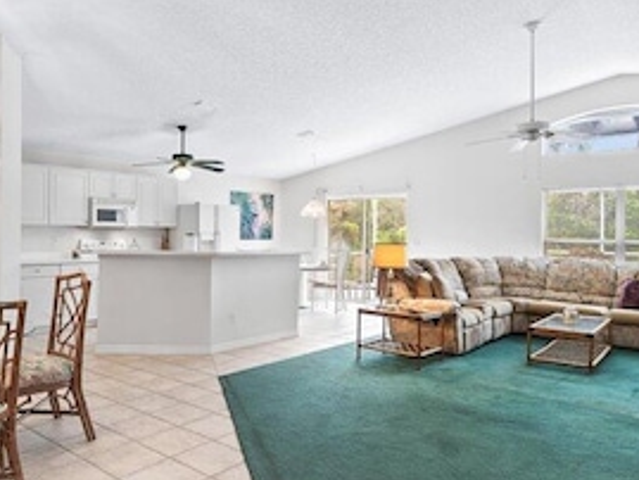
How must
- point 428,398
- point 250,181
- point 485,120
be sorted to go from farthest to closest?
1. point 250,181
2. point 485,120
3. point 428,398

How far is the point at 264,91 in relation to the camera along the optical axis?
19.2 ft

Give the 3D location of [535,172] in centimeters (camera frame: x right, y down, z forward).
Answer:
(285, -93, 799)

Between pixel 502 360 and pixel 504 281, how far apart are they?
2.14 m

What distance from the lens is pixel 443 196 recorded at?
29.0 ft

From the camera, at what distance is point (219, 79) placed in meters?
5.37

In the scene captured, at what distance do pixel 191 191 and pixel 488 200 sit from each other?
456cm

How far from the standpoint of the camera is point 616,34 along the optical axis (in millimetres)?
5613

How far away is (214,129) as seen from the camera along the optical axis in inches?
274

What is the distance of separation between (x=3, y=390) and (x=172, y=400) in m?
1.80

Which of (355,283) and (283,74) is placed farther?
(355,283)

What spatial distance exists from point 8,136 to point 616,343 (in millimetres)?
6365

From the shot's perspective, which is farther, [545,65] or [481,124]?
[481,124]

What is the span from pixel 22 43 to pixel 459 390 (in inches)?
173

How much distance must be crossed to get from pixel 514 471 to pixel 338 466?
90 centimetres

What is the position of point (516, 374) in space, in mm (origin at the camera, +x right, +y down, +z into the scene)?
(1635, 1147, 5036)

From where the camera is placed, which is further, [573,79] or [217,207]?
[217,207]

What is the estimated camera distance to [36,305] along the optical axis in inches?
248

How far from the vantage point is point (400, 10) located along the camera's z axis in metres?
4.54

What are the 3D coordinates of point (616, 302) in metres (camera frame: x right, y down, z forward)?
(3.27, 0.70, 6.76)

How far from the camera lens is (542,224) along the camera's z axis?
314 inches

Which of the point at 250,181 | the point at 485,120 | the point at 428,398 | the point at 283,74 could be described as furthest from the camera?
the point at 250,181

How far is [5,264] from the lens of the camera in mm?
4177
